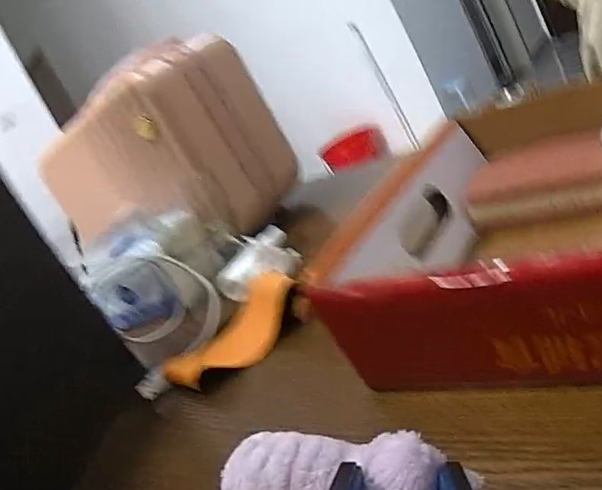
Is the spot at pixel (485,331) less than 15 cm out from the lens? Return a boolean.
false
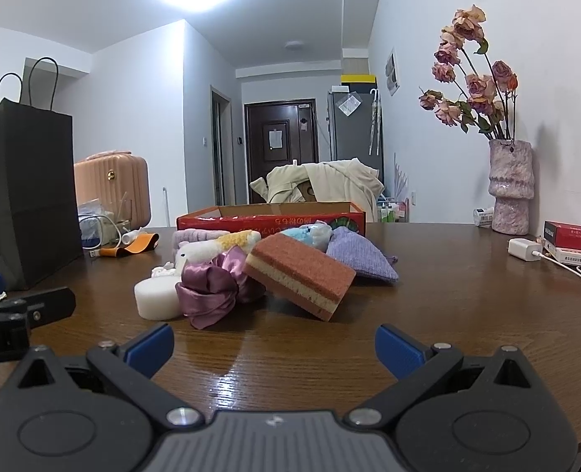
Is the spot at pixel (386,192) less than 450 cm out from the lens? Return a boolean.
true
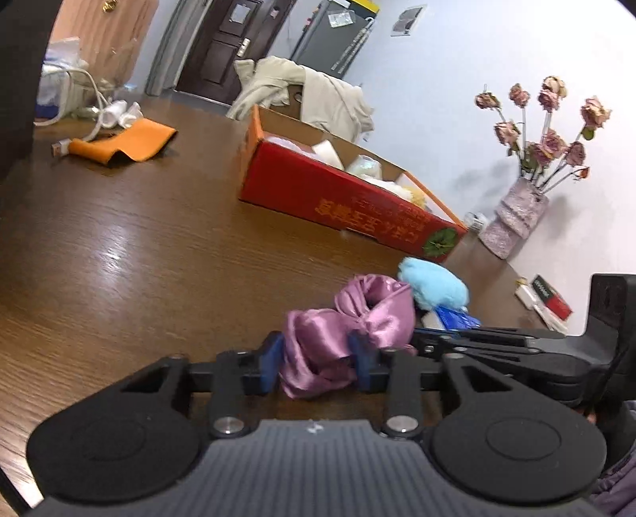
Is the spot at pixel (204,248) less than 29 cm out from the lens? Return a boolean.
true
